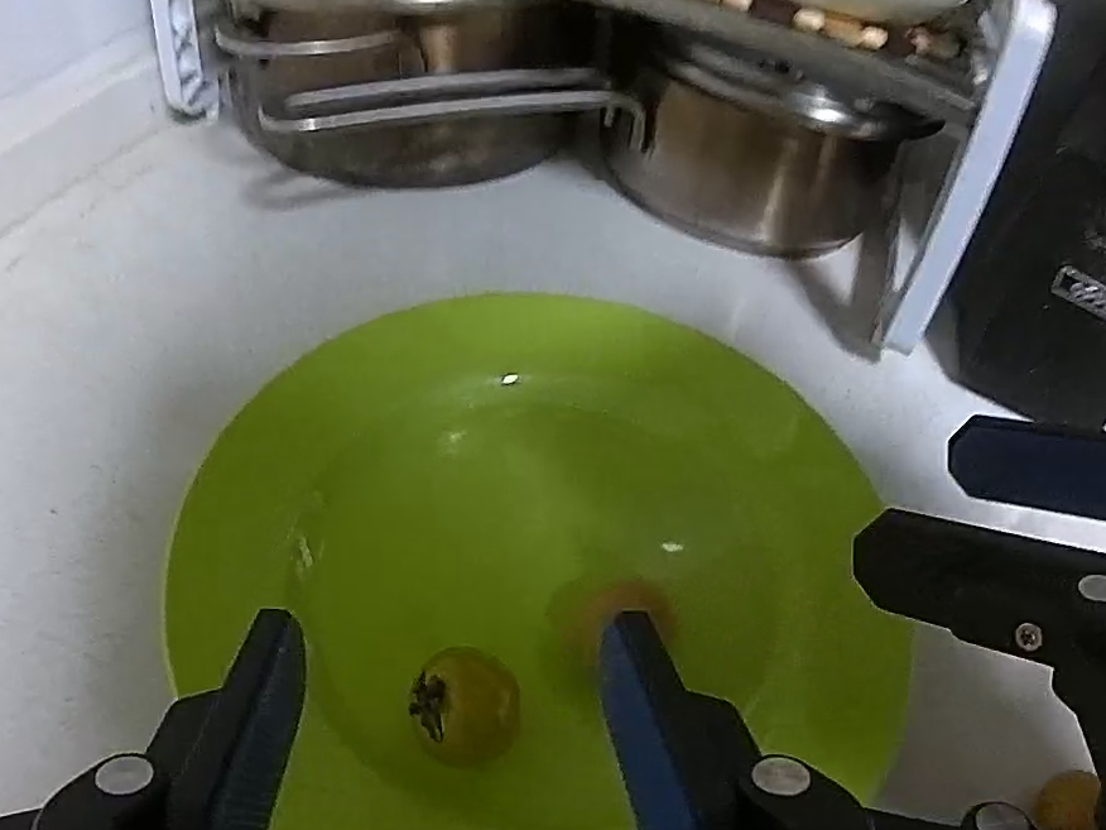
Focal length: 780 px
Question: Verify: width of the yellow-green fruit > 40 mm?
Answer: No

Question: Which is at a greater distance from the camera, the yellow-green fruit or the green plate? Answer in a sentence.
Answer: Seen from the camera, of the yellow-green fruit and the green plate the further one is the green plate.

